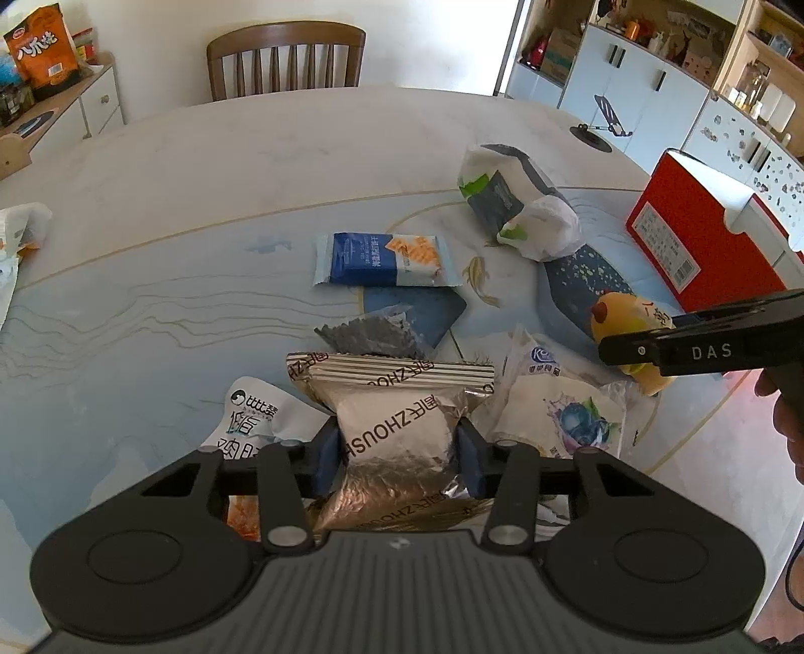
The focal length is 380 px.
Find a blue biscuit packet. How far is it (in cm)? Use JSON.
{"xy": [347, 257], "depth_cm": 24.7}
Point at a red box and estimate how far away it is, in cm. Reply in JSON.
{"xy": [710, 237], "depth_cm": 25.5}
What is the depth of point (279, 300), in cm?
23.6
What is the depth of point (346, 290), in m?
0.25
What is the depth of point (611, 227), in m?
0.36
